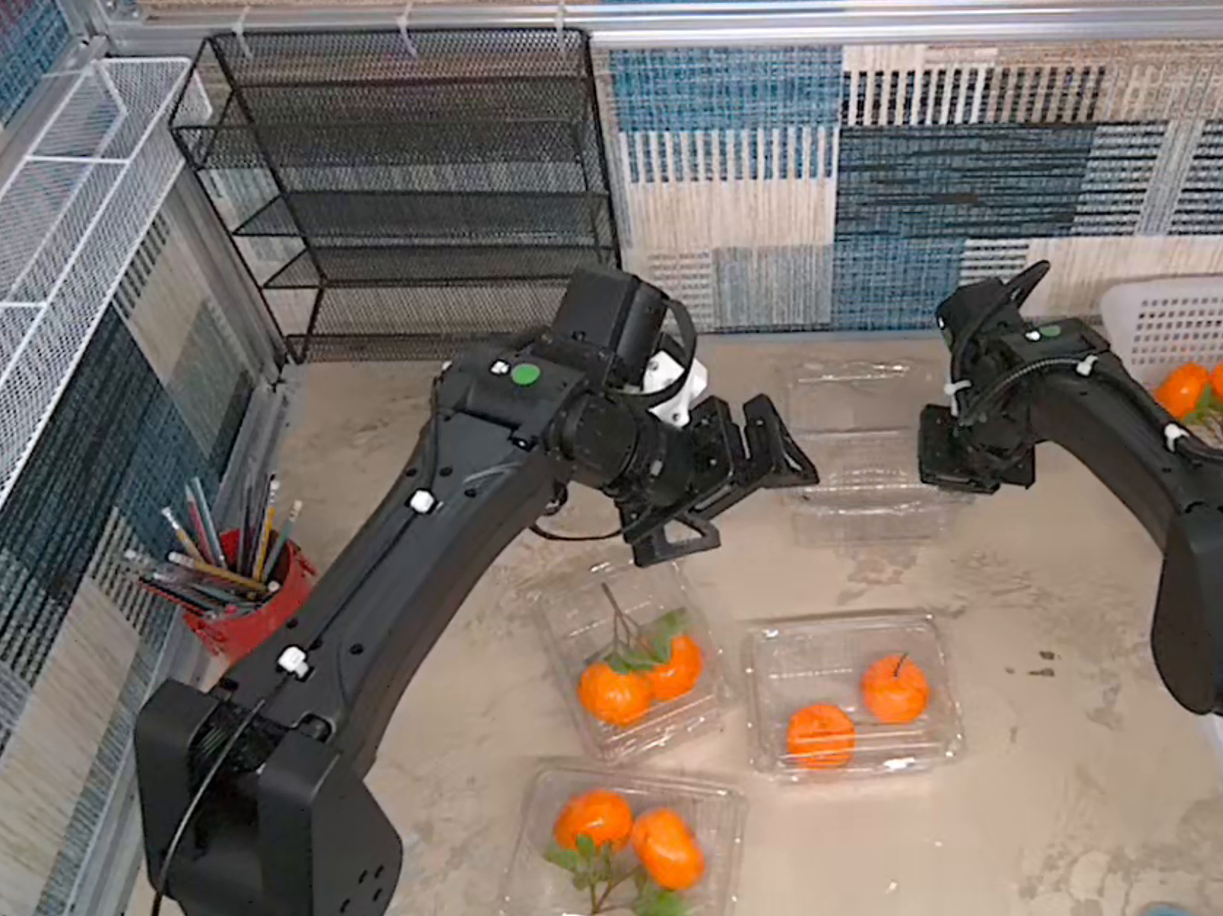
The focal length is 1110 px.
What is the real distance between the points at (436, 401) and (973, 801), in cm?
56.7
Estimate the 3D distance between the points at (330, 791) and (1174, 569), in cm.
46.3
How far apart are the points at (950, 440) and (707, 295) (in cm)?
38.7
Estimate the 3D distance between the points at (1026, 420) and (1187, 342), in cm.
45.0
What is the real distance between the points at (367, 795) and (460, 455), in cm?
16.7
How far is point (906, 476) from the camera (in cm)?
111.2
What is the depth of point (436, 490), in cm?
53.9
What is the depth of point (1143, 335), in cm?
115.8
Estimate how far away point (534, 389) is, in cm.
58.2
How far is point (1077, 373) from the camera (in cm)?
76.7
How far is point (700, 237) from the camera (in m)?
1.173
